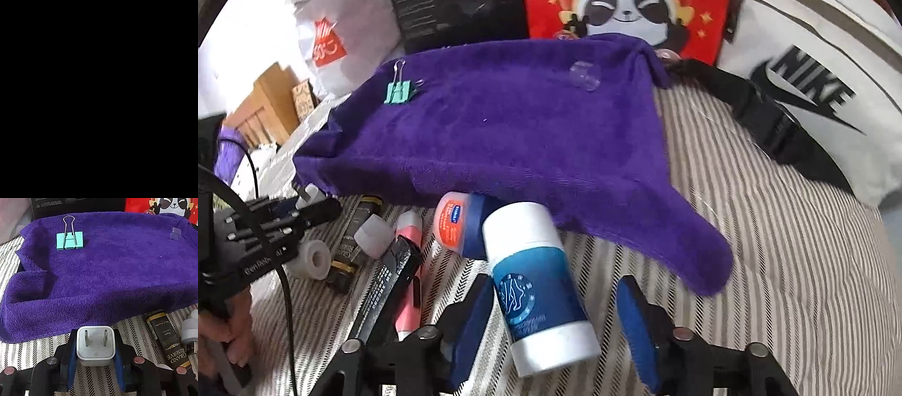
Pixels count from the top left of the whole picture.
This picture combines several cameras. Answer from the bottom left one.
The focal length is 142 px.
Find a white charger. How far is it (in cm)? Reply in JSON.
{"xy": [95, 346], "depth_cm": 9.2}
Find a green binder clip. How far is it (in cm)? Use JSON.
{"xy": [69, 241], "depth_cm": 20.1}
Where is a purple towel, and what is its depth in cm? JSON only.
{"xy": [120, 267], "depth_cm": 17.9}
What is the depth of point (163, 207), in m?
0.253
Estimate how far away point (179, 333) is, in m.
0.124
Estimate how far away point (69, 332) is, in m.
0.126
